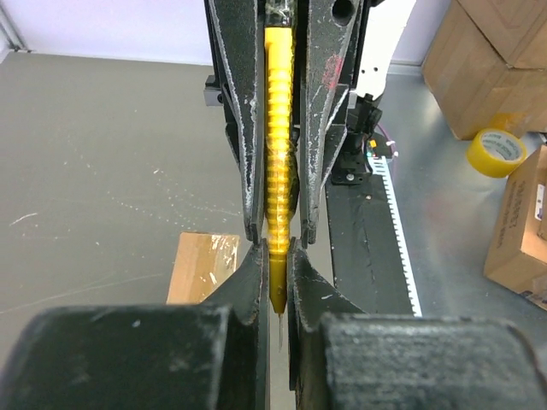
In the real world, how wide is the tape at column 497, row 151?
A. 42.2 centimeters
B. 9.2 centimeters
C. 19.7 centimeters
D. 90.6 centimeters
B
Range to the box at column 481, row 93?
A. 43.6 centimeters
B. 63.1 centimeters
B
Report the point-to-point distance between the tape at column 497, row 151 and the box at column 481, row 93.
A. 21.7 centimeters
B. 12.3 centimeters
B
